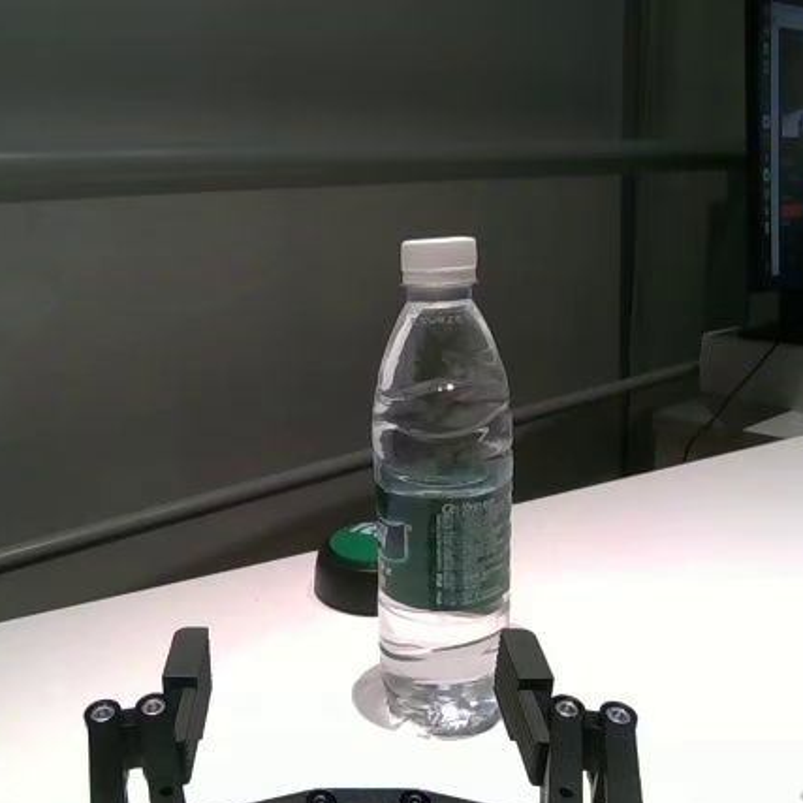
Input: Could you tell me the width of the dark green printed label at (x=444, y=546)? (in meters)
Output: about 0.055 m
Input: Quick check: width of the bottle at (x=440, y=414)? (in meters)
Output: about 0.056 m
Input: wondering how long the bottle at (x=440, y=414) is
(in meters)
Output: about 0.217 m
Input: Which of the green-topped puck at (x=345, y=574) and the dark green printed label at (x=444, y=546) is at the front, depth-wise?
Output: the dark green printed label
Input: i need the depth for the bottle at (x=440, y=414)
(in meters)
Output: about 0.297 m
